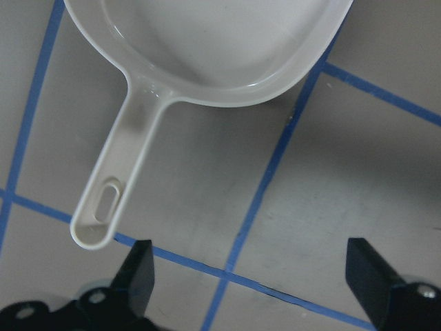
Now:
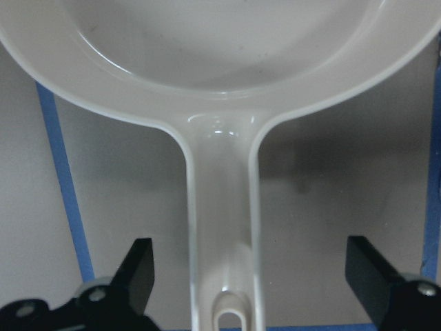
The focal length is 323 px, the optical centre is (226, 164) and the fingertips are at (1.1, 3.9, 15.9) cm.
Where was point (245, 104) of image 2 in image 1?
[172, 84]
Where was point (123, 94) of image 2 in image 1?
[109, 41]
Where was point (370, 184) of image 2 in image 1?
[227, 171]
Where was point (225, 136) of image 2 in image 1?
[153, 96]
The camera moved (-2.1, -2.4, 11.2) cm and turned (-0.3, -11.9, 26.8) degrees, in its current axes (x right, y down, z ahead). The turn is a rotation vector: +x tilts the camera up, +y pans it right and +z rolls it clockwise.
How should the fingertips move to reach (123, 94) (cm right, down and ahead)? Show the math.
Same point in image 1: (109, 41)
Lens distortion: small
Corrected for the turn = (109, 41) rotated by (0.3, 11.9, -26.8) degrees = (139, 94)
Disparity in x = 139 - 123 = 16 px
Pixels from centre = 139 - 226 = -87 px
Depth = (focal length · move right - pixels from centre · move ahead) / disparity = (323 · (-2.1) - (-87) · 11.2) / 16 = (-678.3 - (-974.4)) / 16 = 296.1 / 16 = 18.5 cm
Right of the camera = (x - centre x) · depth / focal length = (123 - 226) · 18.5 / 323 = -5.9 cm
Down from the camera = (y - centre y) · depth / focal length = (94 - 164) · 18.5 / 323 = -4.0 cm
Offset = (right, down, depth) - fingertips = (-5.9, -4.0, 18.5) - (1.1, 3.9, 15.9) = (-7.0, -7.9, 2.6) cm
Between the fingers? no
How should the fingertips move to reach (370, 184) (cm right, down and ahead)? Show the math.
Same point in image 1: (227, 171)
Lens distortion: small
Corrected for the turn = (227, 171) rotated by (0.3, 11.9, -26.8) degrees = (295, 153)
Disparity in x = 295 - 370 = -75 px
Pixels from centre = 295 - 226 = 69 px
Depth = (focal length · move right - pixels from centre · move ahead) / disparity = (323 · (-2.1) - 69 · 11.2) / (-75) = (-678.3 - 772.8) / (-75) = -1451.1 / (-75) = 19.3 cm
Right of the camera = (x - centre x) · depth / focal length = (370 - 226) · 19.3 / 323 = 8.6 cm
Down from the camera = (y - centre y) · depth / focal length = (184 - 164) · 19.3 / 323 = 1.2 cm
Offset = (right, down, depth) - fingertips = (8.6, 1.2, 19.3) - (1.1, 3.9, 15.9) = (7.5, -2.7, 3.4) cm
Between the fingers? no
